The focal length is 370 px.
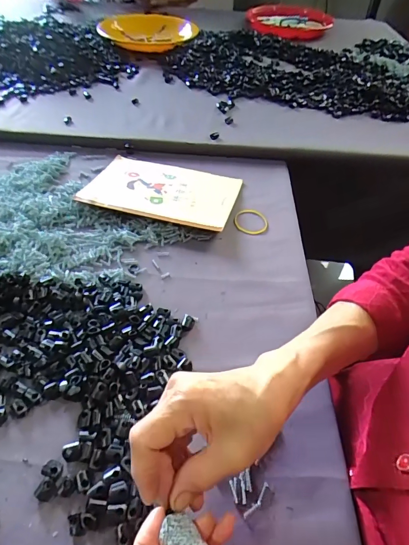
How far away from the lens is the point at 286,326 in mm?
398

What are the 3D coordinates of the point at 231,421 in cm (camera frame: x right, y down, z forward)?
(1.7, 9.3, 22.8)

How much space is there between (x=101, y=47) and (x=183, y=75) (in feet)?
0.71

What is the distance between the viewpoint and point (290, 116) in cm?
71.7

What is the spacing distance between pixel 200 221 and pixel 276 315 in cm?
16.1

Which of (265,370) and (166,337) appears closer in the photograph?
(265,370)

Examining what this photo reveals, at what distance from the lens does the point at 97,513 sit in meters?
0.27

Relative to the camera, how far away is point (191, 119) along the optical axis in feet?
2.29

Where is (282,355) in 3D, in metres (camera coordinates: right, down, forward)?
(0.061, 0.065, 0.285)

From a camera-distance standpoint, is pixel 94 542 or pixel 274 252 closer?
pixel 94 542

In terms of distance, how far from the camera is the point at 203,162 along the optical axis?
1.981 ft

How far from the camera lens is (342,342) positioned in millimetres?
285

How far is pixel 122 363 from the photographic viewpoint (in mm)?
346

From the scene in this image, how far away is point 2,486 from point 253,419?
0.21 m

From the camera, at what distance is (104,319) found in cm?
37.9

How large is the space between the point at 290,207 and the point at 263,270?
136 millimetres

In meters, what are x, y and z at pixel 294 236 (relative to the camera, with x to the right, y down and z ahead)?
(0.121, -0.048, 0.490)

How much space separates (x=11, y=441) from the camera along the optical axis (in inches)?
12.15

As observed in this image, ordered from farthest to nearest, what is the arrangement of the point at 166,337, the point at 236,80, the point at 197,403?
the point at 236,80, the point at 166,337, the point at 197,403

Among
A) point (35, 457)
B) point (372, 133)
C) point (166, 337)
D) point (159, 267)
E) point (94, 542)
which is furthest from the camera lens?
point (372, 133)

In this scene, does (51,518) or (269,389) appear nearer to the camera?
(269,389)

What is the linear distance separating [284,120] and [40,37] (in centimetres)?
55.5

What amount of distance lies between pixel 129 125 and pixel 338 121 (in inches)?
15.81
